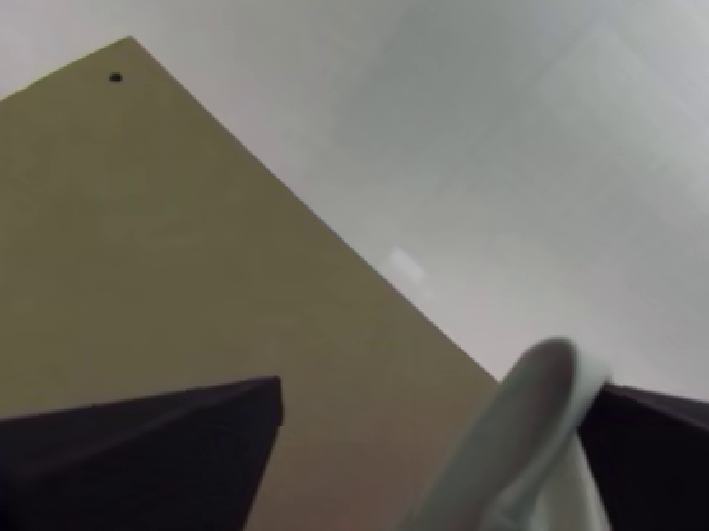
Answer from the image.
How far do you reckon point column 405, row 482 is from point column 245, row 152, in cm? Return JSON.
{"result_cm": 17.3}
Compute the depth of point column 102, row 327 in camera coordinates. [cm] Return JSON.
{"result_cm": 20.8}
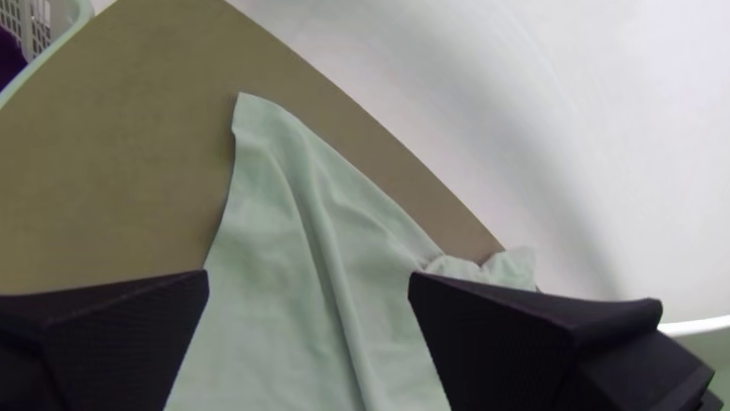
How far do you reckon point column 251, row 296 is from point column 207, row 228, in cm? Return JSON.
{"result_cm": 7.3}
Compute the depth of point column 423, row 381 in camera coordinates. [cm] Return JSON.
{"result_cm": 37.6}
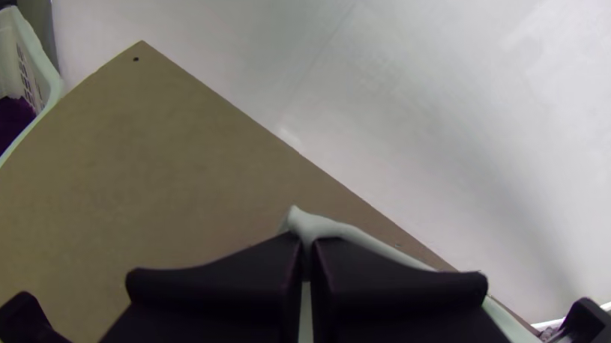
How far do you reckon point column 148, row 23 is from point column 428, row 161, in cm? Return JSON.
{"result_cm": 37.8}
Compute the depth of point column 152, row 297 in camera coordinates. [cm] Return JSON.
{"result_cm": 3.8}
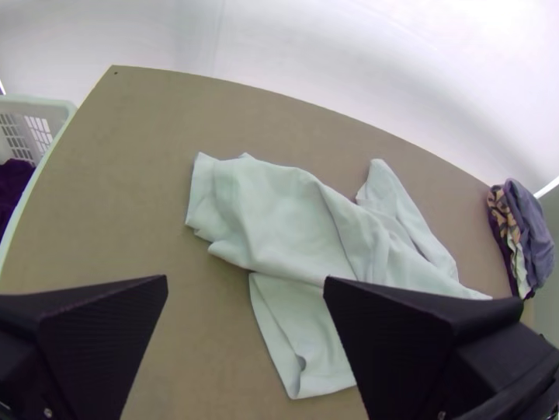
How far do you reckon point column 143, row 45 is from point column 320, row 271, in cm? Return JSON.
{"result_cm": 49.6}
Compute the depth of point column 292, row 12 in camera coordinates. [cm] Return JSON.
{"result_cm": 36.0}
